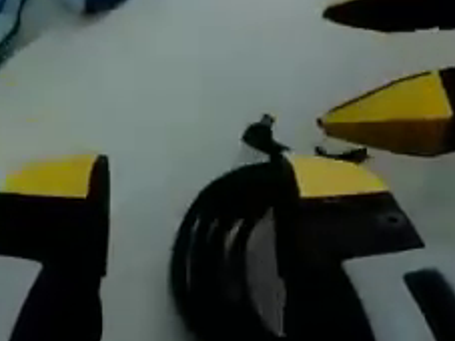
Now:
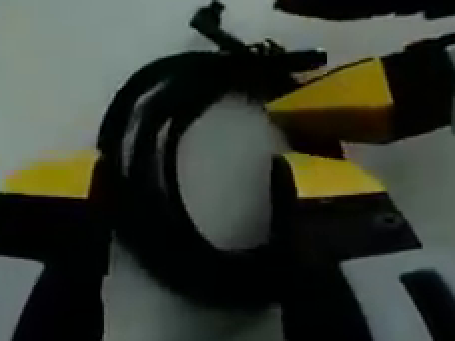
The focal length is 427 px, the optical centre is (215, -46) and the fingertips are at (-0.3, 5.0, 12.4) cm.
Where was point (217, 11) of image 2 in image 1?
[268, 124]
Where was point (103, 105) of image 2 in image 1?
[173, 225]
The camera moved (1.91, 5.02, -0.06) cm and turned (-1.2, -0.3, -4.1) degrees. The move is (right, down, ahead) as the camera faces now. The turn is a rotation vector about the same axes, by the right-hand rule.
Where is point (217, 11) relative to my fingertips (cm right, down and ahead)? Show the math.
Match in image 1: (268, 124)
Lens distortion: too large to triangulate
Estimated depth ≈ 19.0 cm
Right of the camera = (x - centre x) * depth / focal length = (217 - 215) * 19.0 / 427 = 0.1 cm
Down from the camera = (y - centre y) * depth / focal length = (11 - (-46)) * 19.0 / 427 = 2.5 cm
From the fingertips = (right, down, depth) - fingertips = (0.1, 2.5, 19.0) - (-0.3, 5.0, 12.4) = (0.4, -2.5, 6.6) cm
Between the fingers? no
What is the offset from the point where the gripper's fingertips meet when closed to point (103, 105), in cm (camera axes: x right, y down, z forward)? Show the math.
Match in image 1: (173, 225)
Lens distortion: too large to triangulate
Estimated depth ≈ 15.6 cm
Right of the camera ≈ -4.4 cm
Down from the camera ≈ 5.9 cm
From the fingertips = (right, down, depth) - fingertips = (-4.4, 5.9, 15.6) - (-0.3, 5.0, 12.4) = (-4.1, 0.9, 3.2) cm
Between the fingers? no
